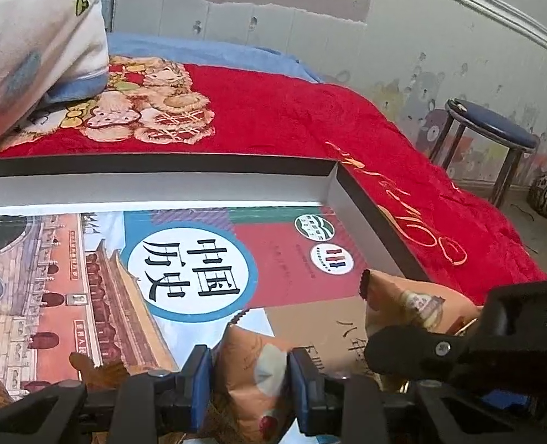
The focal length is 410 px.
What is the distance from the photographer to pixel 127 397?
0.08 m

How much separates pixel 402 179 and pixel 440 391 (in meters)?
0.37

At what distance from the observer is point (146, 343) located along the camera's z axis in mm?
195

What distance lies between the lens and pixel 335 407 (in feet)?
0.31

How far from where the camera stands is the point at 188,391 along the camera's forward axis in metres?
0.10

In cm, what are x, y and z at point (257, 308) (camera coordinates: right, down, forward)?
(-0.9, 4.9, 23.0)

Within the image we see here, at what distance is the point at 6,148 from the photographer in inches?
12.79

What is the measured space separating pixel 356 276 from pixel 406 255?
0.04m

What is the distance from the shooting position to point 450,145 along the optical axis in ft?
4.54

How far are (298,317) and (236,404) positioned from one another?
0.11 metres

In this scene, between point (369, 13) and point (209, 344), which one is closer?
point (209, 344)

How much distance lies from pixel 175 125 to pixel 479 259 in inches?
12.50

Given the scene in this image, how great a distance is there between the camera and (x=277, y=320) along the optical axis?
22.6 cm

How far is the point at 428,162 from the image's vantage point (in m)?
0.53

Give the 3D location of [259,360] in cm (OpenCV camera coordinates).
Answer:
(-0.4, 4.4, 12.5)

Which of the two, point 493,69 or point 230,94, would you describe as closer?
point 230,94

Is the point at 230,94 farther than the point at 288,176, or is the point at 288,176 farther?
the point at 230,94
